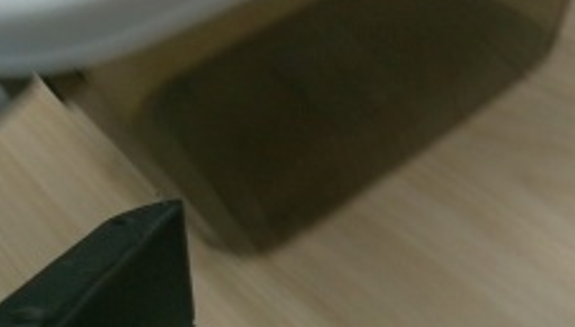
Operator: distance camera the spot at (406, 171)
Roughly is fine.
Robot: Approximately 236 millimetres.
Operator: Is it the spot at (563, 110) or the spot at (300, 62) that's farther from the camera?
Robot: It would be the spot at (563, 110).
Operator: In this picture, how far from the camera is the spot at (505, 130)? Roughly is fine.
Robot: Roughly 237 millimetres.
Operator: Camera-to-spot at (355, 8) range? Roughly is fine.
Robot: Depth: 180 millimetres.
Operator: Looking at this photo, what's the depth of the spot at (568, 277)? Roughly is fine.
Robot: Roughly 189 millimetres from the viewpoint.
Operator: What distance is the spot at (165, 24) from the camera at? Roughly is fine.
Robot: About 142 millimetres.
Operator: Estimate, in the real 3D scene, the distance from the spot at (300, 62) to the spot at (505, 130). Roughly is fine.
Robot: My estimate is 109 millimetres.
